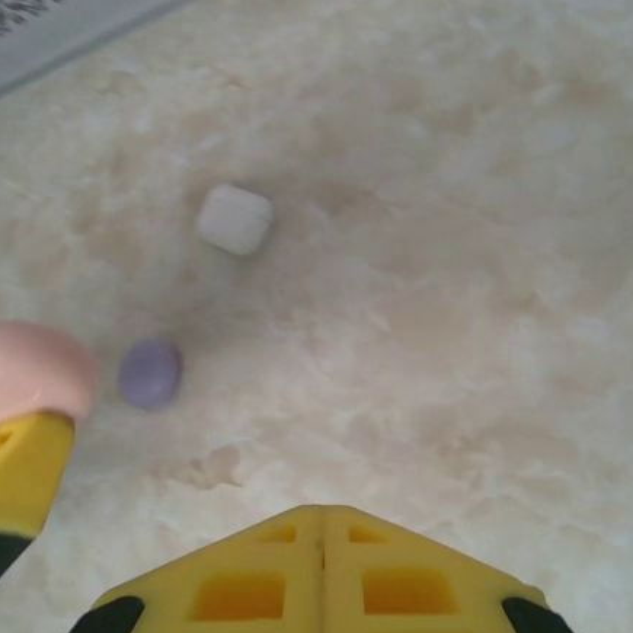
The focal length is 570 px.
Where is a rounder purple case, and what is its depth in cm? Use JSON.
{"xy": [149, 373], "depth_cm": 40.1}
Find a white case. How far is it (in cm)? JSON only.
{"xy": [235, 219], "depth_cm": 40.3}
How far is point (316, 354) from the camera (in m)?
0.365
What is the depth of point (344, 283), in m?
0.369
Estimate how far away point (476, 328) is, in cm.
32.1
